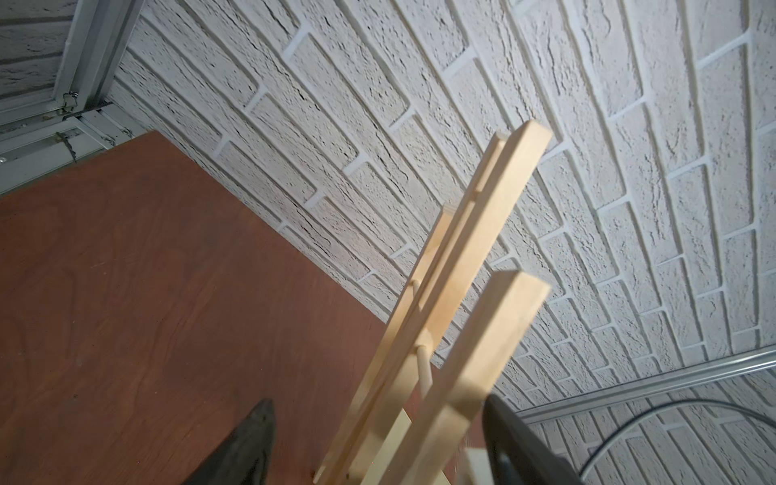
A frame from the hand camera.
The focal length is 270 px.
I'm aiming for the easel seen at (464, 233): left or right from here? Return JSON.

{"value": "right"}

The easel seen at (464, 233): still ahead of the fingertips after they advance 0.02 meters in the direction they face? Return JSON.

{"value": true}

